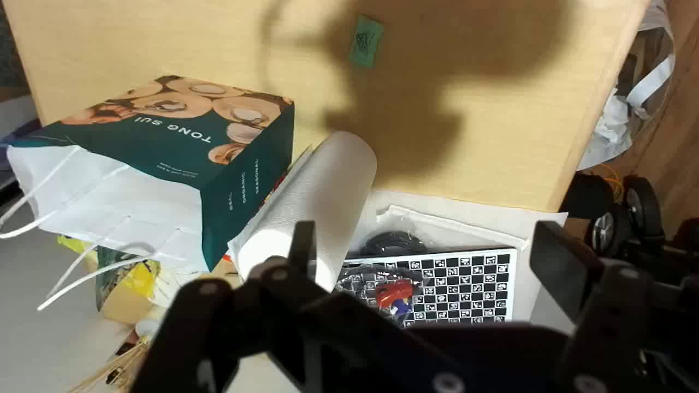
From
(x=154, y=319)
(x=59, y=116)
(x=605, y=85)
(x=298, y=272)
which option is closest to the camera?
(x=298, y=272)

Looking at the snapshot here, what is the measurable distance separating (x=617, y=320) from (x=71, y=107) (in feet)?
2.716

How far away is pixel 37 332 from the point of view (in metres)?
0.763

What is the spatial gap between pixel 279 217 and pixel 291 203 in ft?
0.094

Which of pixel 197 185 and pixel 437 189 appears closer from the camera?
pixel 197 185

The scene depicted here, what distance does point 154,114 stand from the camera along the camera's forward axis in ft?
1.550

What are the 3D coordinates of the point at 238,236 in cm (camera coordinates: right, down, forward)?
(-13.2, 4.5, 46.6)

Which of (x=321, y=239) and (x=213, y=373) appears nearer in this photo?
(x=213, y=373)

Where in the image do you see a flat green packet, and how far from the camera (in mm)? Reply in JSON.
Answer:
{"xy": [366, 41], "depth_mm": 539}

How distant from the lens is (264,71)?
59.0 cm

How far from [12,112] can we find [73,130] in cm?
54.8

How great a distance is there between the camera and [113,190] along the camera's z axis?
41.3 cm

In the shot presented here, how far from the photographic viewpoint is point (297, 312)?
0.318 feet

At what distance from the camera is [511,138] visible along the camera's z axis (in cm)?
56.2

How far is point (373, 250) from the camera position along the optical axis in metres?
0.675

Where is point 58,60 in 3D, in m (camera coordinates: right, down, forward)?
(-0.476, -0.223, 0.650)

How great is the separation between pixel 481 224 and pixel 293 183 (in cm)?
32.8

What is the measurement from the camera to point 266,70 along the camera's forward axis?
0.588 metres
